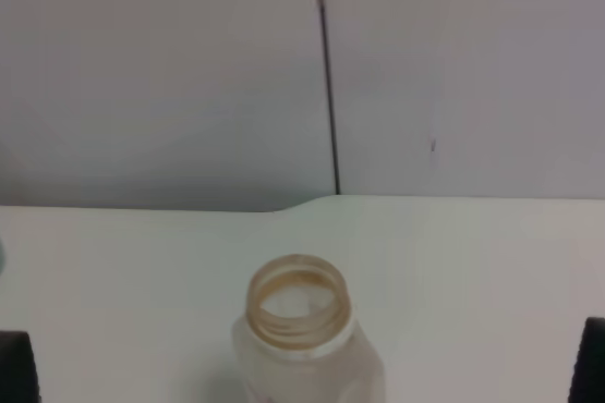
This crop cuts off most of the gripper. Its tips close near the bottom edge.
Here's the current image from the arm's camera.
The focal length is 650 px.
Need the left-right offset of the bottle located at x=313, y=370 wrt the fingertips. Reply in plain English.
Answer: 0.5 cm to the right.
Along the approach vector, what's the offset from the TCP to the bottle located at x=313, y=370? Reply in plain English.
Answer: 9.0 cm in the pointing direction.
